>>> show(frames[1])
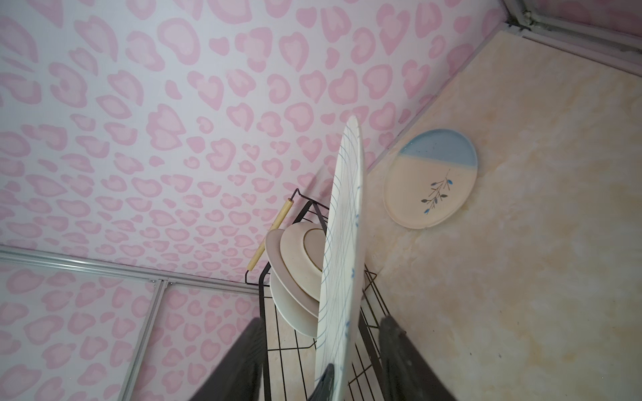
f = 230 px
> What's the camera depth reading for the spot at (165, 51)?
433 mm
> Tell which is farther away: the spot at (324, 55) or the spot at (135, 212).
The spot at (135, 212)
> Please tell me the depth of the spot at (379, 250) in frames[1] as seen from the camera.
535 mm
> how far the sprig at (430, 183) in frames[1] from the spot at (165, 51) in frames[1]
580 mm
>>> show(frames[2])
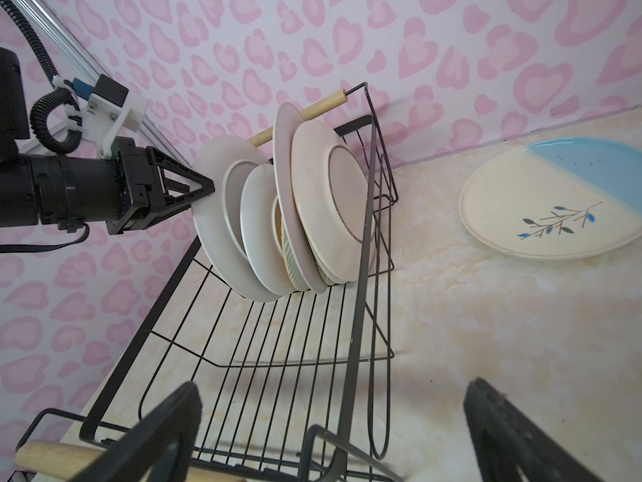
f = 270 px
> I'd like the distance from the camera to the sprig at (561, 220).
314 mm
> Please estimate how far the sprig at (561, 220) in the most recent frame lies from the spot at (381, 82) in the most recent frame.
360 mm
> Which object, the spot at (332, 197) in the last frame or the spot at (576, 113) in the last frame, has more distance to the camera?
The spot at (576, 113) in the last frame
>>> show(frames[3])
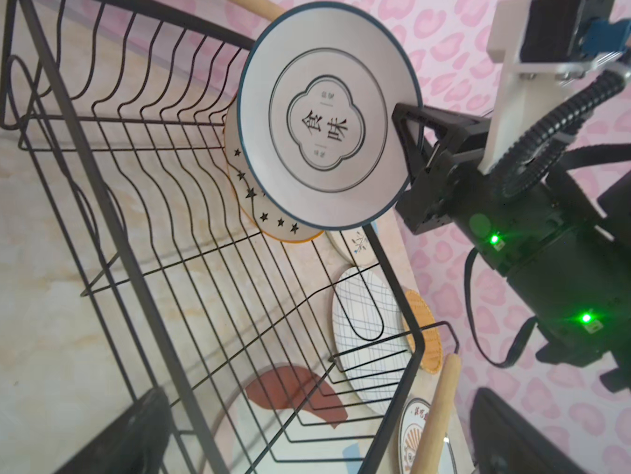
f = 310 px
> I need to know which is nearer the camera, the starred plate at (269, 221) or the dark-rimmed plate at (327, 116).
The dark-rimmed plate
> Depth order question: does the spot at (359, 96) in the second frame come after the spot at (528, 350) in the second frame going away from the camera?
Yep
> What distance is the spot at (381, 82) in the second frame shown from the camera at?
499 mm
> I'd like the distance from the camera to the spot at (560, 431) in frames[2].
211 mm
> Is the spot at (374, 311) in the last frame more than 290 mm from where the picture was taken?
Yep
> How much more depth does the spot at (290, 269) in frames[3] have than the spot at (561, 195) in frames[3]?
328 mm
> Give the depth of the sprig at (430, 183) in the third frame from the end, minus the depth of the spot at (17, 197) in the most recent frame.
179 mm
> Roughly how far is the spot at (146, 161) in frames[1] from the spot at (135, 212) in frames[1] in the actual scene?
203 mm
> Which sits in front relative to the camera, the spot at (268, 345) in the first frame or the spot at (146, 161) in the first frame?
The spot at (146, 161) in the first frame
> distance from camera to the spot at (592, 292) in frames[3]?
164 mm
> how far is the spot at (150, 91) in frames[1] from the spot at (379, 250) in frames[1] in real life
604 mm
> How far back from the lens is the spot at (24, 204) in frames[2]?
222 mm
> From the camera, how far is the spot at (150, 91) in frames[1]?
476 mm
